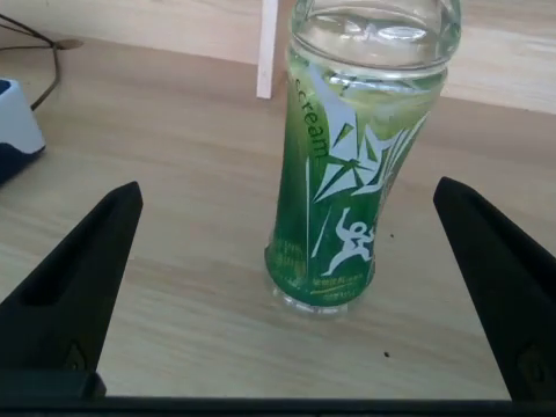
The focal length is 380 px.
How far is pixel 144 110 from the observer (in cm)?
42.6

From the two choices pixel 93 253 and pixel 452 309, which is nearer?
pixel 93 253

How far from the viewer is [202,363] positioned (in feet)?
0.72

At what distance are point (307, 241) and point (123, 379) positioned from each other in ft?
0.43

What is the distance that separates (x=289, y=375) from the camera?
219mm

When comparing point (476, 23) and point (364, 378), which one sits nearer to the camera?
point (364, 378)

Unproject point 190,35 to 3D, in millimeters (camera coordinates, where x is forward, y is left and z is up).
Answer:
(544, 128, 254)

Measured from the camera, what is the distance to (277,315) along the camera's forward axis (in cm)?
24.5

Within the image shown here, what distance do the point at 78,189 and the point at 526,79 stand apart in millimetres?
498

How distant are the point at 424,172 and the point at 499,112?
17.5cm

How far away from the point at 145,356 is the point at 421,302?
181mm

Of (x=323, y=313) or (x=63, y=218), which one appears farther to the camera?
(x=63, y=218)

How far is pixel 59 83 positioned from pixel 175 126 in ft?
0.62

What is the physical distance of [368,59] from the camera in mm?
138

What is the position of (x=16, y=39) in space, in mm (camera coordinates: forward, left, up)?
(556, 400, 258)

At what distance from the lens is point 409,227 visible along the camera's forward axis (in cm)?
30.9

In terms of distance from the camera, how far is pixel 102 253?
0.302ft

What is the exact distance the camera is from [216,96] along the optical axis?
458 mm

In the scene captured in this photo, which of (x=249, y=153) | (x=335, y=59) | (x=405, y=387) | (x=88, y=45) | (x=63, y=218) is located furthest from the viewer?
(x=88, y=45)

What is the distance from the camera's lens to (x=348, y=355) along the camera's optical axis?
0.754 feet

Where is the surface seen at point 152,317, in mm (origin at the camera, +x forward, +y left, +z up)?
(238, 80, -70)

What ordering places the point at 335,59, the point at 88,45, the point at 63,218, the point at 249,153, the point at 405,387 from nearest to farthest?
the point at 335,59 < the point at 405,387 < the point at 63,218 < the point at 249,153 < the point at 88,45

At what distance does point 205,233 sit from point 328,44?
7.36 inches
